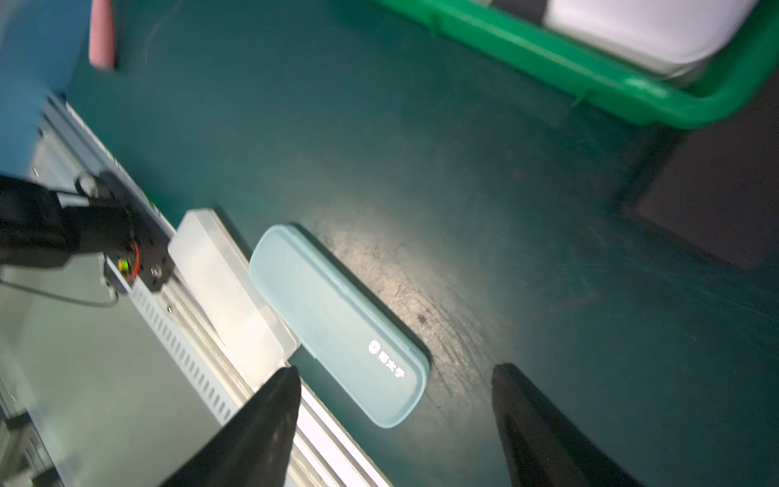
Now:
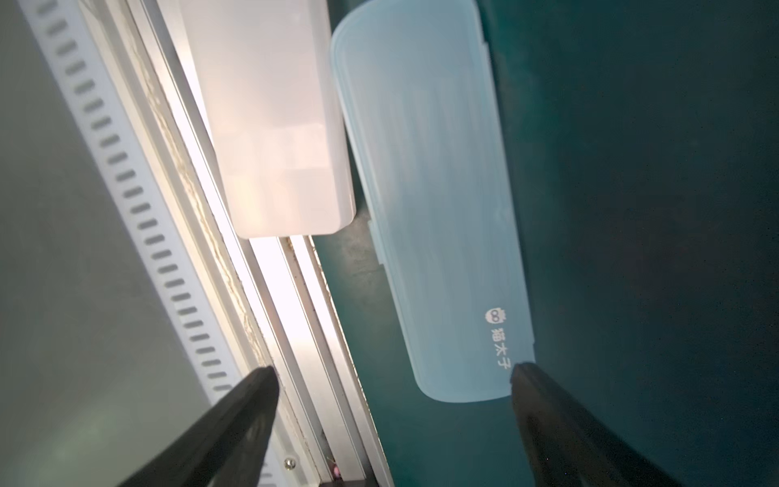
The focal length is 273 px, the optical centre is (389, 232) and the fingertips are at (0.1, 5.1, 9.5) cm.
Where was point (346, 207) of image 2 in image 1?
[285, 342]
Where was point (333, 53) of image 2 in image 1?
[250, 274]
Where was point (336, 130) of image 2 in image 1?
[266, 310]
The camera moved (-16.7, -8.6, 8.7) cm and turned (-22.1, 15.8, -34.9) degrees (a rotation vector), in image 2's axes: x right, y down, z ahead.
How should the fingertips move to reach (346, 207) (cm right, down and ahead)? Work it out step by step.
Same point in image 1: (285, 342)
Lens distortion: small
Without the rotation = (285, 342) rotated by (22.1, -15.8, 34.9) degrees = (174, 132)
Parallax in x = 174 - 346 = -172 px
Pixels from centre = 174 - 389 = -215 px
Depth = (focal length * move right - pixels from centre * move ahead) / parallax = (273 * (-16.7) - (-215) * 8.7) / (-172) = (-4559.1 - (-1870.5)) / (-172) = -2688.6 / (-172) = 15.6 cm
Right of the camera = (x - centre x) * depth / focal length = (346 - 389) * 15.6 / 273 = -2.5 cm
Down from the camera = (y - centre y) * depth / focal length = (207 - 232) * 15.6 / 273 = -1.4 cm
From the fingertips = (right, down, depth) - fingertips = (-2.5, -1.4, 15.6) - (0.1, 5.1, 9.5) = (-2.6, -6.5, 6.1) cm
Would the fingertips close on that exact spot? no
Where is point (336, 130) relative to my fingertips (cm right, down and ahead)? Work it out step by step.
Same point in image 1: (266, 310)
Lens distortion: small
Without the rotation = (266, 310) rotated by (22.1, -15.8, 34.9) degrees = (164, 84)
Parallax in x = 164 - 336 = -172 px
Pixels from centre = 164 - 389 = -225 px
Depth = (focal length * move right - pixels from centre * move ahead) / parallax = (273 * (-16.7) - (-225) * 8.7) / (-172) = (-4559.1 - (-1957.5)) / (-172) = -2601.6 / (-172) = 15.1 cm
Right of the camera: about -2.9 cm
Down from the camera: about -5.3 cm
From the fingertips = (right, down, depth) - fingertips = (-2.9, -5.3, 15.1) - (0.1, 5.1, 9.5) = (-3.0, -10.4, 5.6) cm
Would the fingertips close on that exact spot? no
